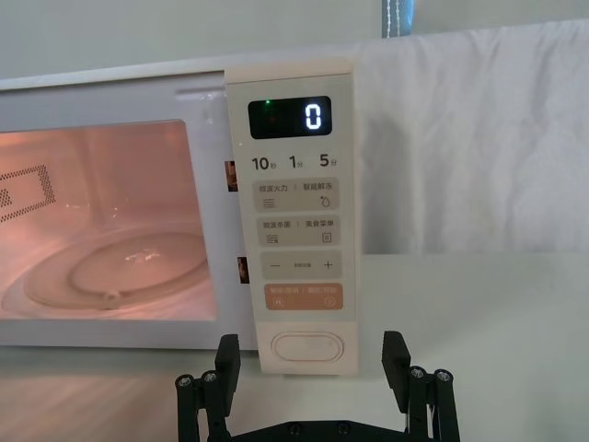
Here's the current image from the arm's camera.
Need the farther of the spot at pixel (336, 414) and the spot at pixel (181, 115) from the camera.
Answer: spot at pixel (336, 414)
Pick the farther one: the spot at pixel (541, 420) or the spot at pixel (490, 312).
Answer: spot at pixel (490, 312)
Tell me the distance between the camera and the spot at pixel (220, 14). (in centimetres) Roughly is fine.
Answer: 71
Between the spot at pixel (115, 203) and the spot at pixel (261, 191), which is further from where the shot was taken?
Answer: spot at pixel (115, 203)
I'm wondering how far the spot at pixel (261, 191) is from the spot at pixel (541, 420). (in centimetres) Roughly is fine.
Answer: 26
